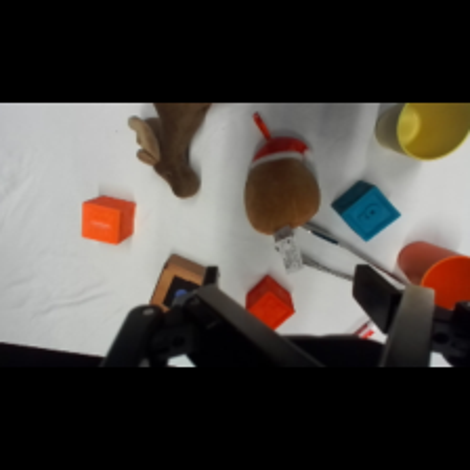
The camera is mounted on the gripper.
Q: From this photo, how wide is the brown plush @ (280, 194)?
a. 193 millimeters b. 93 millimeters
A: b.
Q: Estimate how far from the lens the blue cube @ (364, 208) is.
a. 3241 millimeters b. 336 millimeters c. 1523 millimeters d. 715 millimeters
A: b.
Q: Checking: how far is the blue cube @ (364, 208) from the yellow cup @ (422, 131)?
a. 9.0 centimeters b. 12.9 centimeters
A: b.
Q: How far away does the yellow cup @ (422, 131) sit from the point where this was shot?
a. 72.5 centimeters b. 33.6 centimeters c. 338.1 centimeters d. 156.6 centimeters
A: b.
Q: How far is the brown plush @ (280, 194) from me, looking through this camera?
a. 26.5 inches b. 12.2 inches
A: b.
